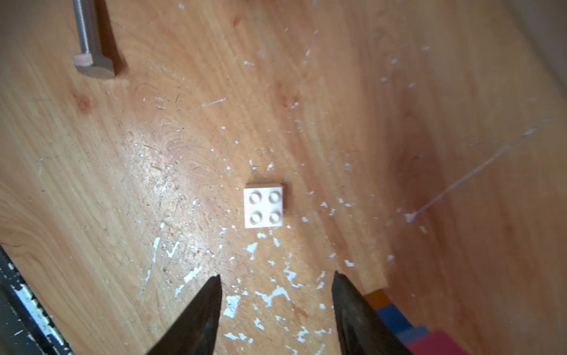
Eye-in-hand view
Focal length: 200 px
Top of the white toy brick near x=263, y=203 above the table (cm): 2.3
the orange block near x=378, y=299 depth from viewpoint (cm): 20.4
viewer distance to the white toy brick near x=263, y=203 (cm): 16.5
